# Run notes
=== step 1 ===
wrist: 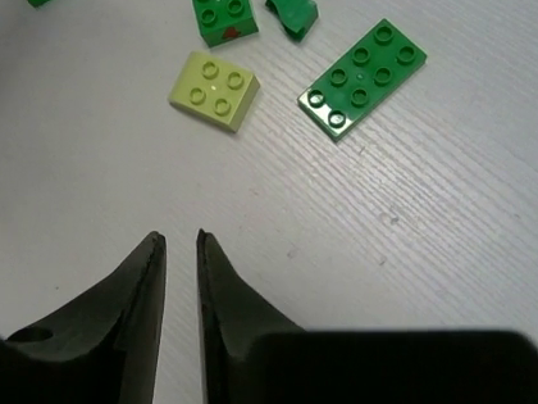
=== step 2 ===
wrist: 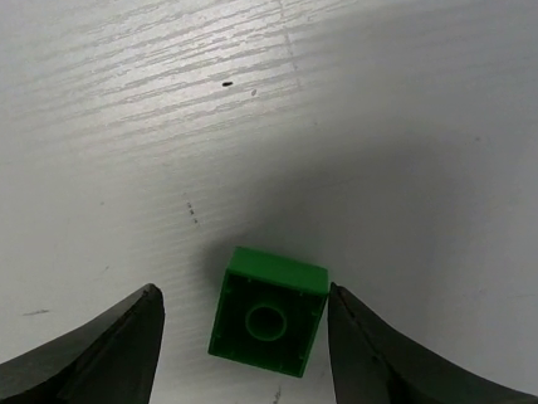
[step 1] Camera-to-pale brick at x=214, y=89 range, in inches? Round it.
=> Estimated at 11 inches.
